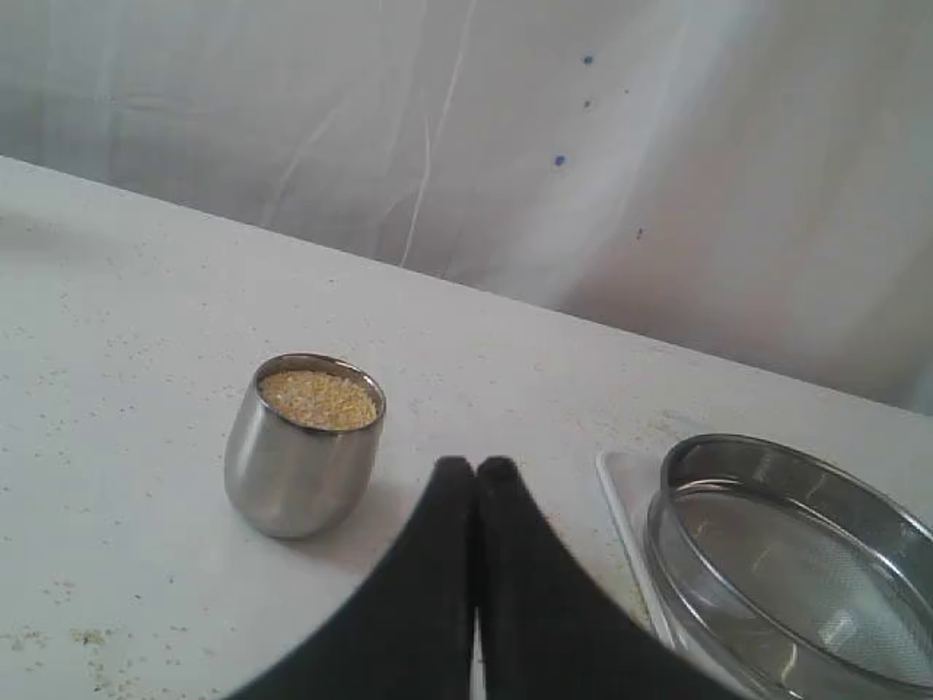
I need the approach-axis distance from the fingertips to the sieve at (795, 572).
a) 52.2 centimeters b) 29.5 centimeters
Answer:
b) 29.5 centimeters
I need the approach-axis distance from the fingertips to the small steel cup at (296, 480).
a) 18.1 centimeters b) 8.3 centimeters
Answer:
a) 18.1 centimeters
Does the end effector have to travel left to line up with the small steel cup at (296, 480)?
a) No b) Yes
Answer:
b) Yes
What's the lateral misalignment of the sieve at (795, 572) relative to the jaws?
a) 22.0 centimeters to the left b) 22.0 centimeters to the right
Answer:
b) 22.0 centimeters to the right
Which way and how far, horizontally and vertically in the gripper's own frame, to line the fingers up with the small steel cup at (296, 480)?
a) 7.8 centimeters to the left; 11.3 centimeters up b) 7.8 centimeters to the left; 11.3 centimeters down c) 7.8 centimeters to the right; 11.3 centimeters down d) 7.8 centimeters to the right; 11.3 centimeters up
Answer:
b) 7.8 centimeters to the left; 11.3 centimeters down
